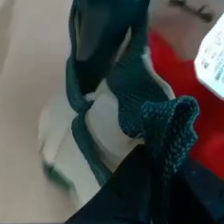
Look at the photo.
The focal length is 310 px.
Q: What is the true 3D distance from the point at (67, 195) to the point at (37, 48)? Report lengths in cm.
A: ~12.7 cm
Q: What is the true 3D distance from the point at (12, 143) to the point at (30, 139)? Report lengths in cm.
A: ~1.3 cm
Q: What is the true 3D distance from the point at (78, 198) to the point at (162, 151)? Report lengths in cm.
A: ~16.4 cm
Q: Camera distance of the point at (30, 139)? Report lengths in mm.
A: ~244 mm
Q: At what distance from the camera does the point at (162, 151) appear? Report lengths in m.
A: ~0.085 m
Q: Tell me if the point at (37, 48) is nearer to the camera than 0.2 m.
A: Nope
